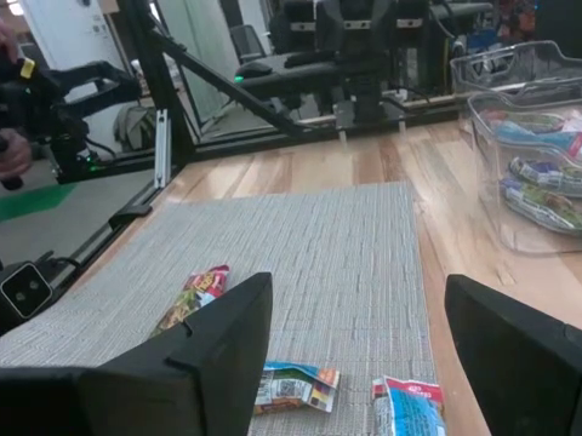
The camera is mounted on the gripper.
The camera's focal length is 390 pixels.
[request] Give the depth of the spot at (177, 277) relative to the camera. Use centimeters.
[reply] 42.4 cm
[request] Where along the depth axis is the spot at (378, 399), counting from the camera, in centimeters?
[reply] 23.1 cm
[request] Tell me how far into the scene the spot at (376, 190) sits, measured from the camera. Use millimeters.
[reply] 503 mm
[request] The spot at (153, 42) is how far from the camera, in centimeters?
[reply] 67.7 cm
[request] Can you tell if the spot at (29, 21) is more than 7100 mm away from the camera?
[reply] Nope
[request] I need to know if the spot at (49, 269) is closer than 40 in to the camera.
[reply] Yep
